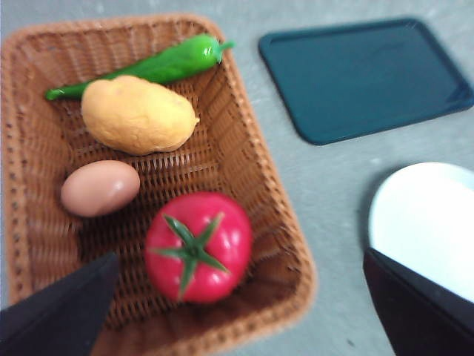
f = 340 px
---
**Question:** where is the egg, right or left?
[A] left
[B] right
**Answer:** A

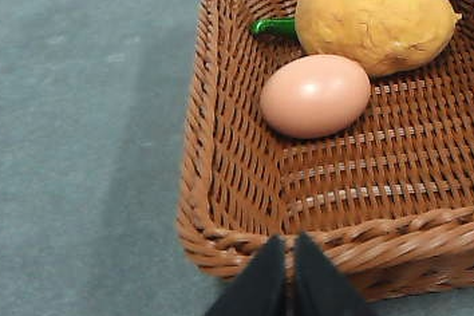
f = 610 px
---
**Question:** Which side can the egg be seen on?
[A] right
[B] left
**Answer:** A

